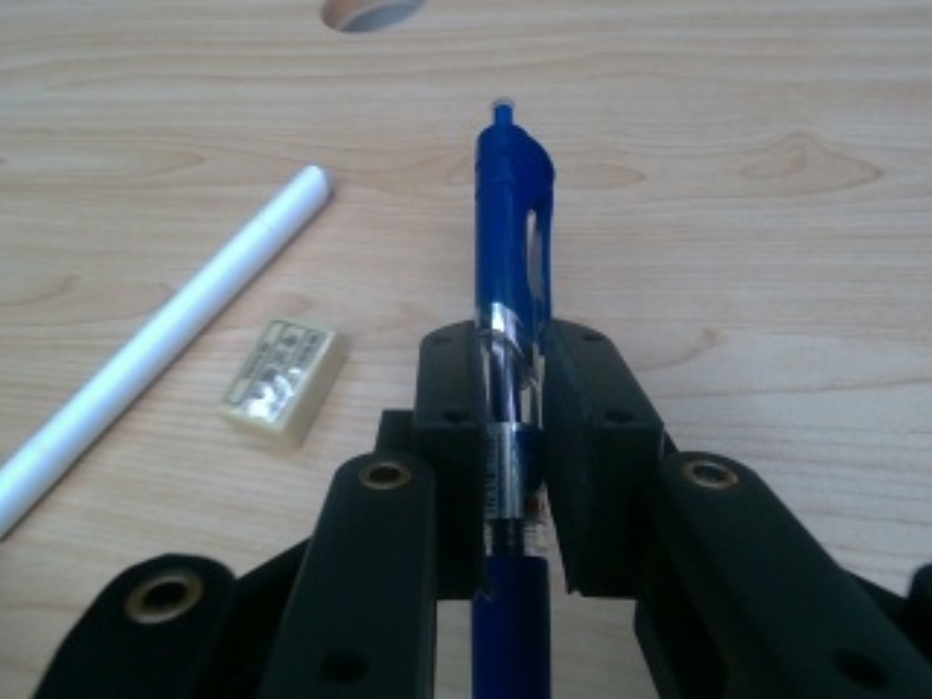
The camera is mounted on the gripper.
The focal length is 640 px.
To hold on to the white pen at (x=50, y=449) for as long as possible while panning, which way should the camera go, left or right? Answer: left
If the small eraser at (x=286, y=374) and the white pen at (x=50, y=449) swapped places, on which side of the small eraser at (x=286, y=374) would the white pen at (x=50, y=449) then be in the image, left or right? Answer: right
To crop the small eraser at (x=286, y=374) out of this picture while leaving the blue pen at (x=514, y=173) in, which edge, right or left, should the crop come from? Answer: left
